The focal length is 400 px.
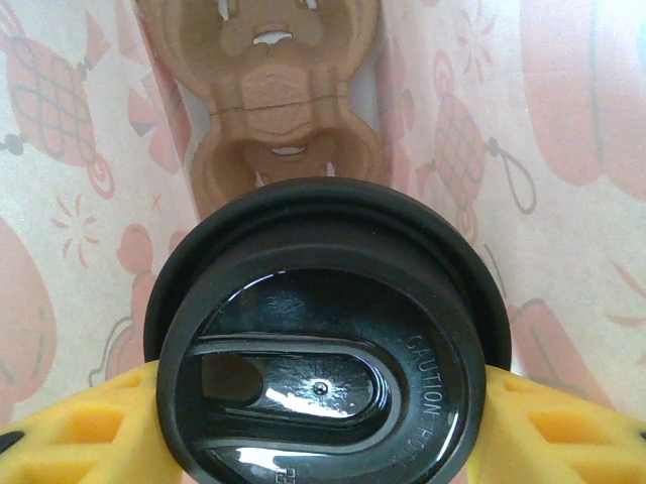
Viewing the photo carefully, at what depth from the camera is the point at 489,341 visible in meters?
0.089

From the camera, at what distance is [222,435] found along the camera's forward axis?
77mm

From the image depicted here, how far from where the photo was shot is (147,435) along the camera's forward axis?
0.213 feet

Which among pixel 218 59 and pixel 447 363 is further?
pixel 218 59

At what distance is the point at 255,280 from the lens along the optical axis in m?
0.072

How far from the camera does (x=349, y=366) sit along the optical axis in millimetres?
78

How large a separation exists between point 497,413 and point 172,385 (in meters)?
0.060

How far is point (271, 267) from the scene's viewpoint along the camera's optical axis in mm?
71

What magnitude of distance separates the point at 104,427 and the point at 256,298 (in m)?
0.035

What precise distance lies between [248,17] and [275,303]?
0.196 meters

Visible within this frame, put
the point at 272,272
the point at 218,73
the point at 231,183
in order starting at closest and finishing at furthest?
the point at 272,272, the point at 218,73, the point at 231,183

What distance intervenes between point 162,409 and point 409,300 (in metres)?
0.050

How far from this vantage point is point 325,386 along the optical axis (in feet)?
0.260

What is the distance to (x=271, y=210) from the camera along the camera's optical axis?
0.269 ft

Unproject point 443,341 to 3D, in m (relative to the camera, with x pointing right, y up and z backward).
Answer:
(0.022, -0.019, -0.073)

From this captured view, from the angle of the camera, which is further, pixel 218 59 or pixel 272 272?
pixel 218 59

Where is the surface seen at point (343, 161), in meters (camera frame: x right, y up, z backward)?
(0.010, 0.047, -0.244)

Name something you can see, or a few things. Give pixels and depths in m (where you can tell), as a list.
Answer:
- takeout coffee (323, 344): 0.074 m
- brown moulded cup carrier (278, 102)
